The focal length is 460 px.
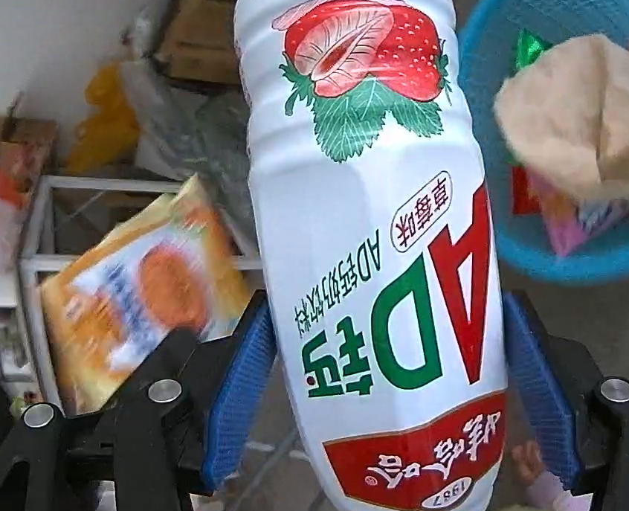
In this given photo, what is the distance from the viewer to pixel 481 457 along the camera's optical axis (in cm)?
9.8

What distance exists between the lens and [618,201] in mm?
249

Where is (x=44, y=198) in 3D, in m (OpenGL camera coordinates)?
(-0.916, 0.150, -1.336)

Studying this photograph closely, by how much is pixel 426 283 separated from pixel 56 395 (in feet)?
4.777

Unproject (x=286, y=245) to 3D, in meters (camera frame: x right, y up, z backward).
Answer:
(-0.006, 0.002, -0.103)

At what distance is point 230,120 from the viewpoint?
4.120 feet

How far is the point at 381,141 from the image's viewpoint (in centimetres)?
9.4

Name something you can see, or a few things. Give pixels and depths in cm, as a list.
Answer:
- white metal rack (39, 235): 121.7 cm
- white strawberry-drink bottle (373, 221): 9.4 cm

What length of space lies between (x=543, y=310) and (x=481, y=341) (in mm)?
493

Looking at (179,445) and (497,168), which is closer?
(179,445)

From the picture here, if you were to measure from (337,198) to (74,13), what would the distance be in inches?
85.26

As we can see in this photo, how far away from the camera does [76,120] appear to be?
1.885m

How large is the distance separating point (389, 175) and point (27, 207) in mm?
1344

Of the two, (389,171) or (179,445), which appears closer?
(179,445)

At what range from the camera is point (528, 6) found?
0.304 meters

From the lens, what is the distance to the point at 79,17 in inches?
65.41

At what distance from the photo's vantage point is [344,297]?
9.6cm

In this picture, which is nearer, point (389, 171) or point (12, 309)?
point (389, 171)
